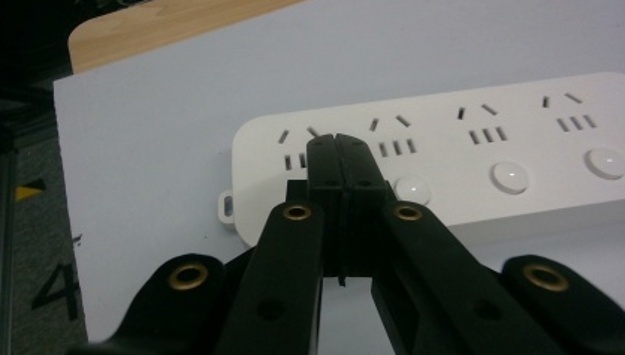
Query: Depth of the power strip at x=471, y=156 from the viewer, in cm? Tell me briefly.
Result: The power strip at x=471, y=156 has a depth from the camera of 14.0 cm.
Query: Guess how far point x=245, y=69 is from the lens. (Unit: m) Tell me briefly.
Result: The estimated depth of point x=245, y=69 from the camera is 0.218 m.
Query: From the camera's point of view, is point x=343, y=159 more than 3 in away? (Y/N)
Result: Y.
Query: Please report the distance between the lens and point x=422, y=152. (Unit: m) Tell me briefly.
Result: The distance between the lens and point x=422, y=152 is 0.142 m.
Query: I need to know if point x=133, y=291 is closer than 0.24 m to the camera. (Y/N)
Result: Y.
